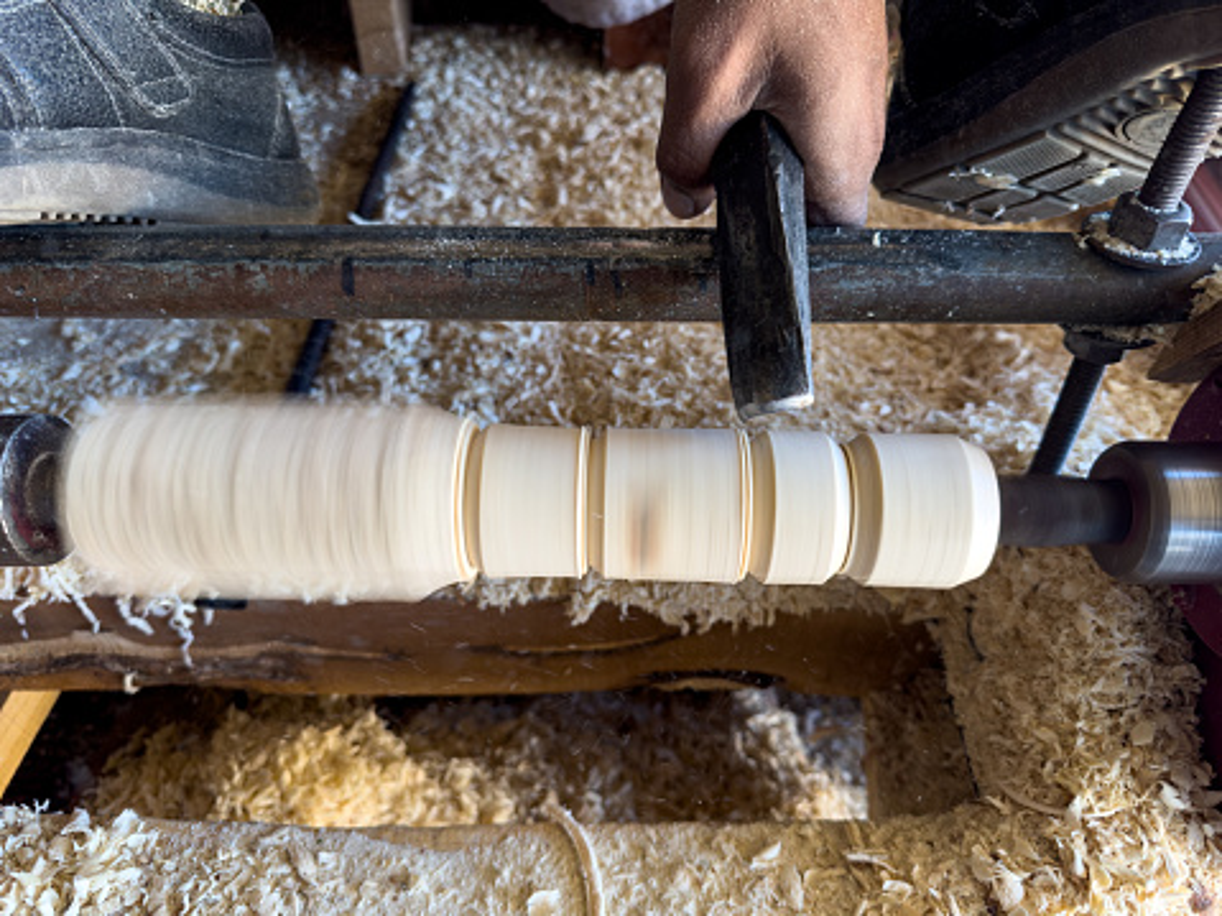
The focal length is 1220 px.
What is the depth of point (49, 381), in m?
0.720
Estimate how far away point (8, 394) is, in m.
0.705
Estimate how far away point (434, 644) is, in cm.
68.9
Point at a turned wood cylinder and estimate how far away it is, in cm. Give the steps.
Pixel: (506, 501)
Edge pixels: (62, 493), (996, 509)
Size in the image = sqrt((996 - 62)**2 + (509 - 493)**2) = 934 px
Actual size ~ 38.0 cm
Depth = focal length * actual size / size in the image = 1220 * 38.0 / 934 = 49.6 cm
